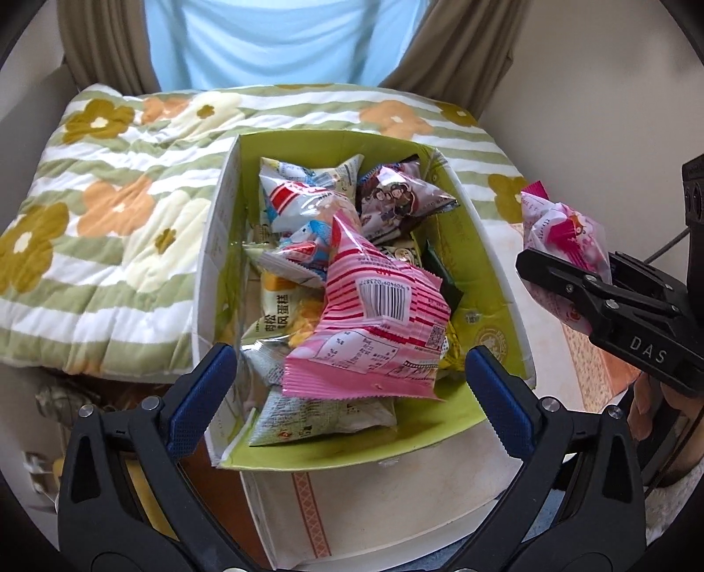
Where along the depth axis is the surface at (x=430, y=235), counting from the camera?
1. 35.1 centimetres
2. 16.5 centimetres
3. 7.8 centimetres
1.
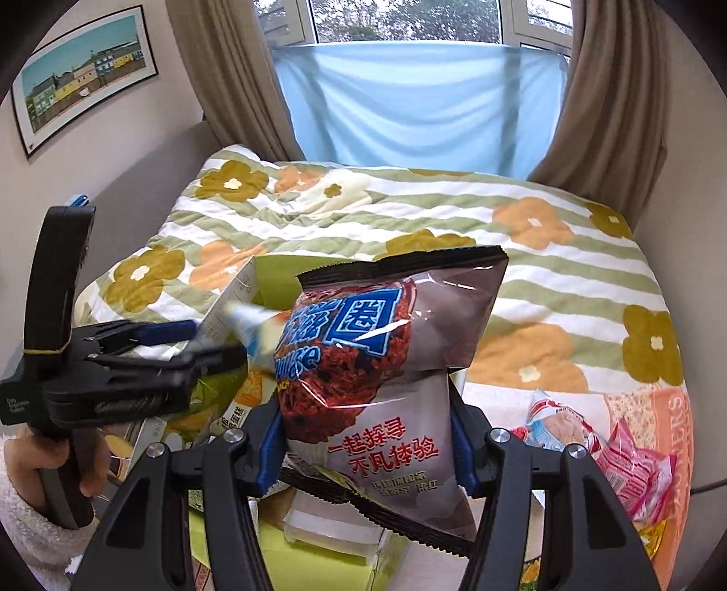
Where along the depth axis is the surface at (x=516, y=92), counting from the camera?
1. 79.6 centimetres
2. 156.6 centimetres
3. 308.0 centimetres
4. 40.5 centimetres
1.
